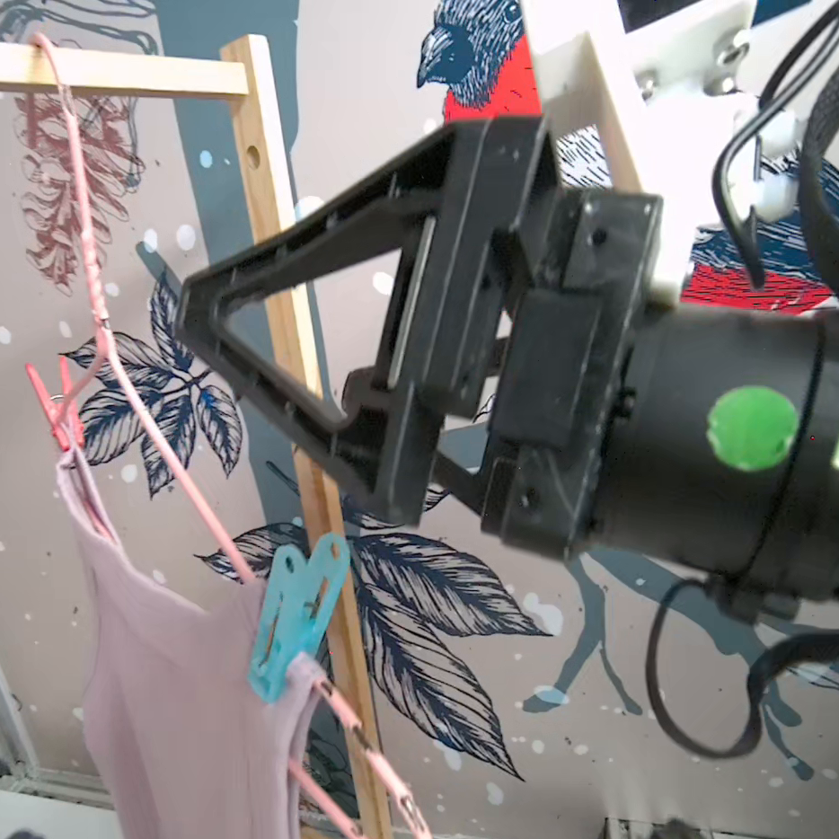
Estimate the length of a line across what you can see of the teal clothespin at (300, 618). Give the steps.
Actual size ≈ 1.9 cm
Edge pixels: (262, 607), (326, 626)
Size in pixels = √((326 − 262)² + (626 − 607)²) = 67 px
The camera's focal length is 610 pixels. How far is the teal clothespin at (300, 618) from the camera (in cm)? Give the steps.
Distance = focal length × actual size / size in pixels = 610 × 1.9 / 67 = 17.3 cm
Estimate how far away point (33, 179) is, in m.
0.490
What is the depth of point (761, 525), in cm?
11.2
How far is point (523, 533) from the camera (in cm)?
11.0
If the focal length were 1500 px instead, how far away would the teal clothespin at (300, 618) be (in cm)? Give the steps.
Distance = focal length × actual size / size in pixels = 1500 × 1.9 / 67 = 42.5 cm
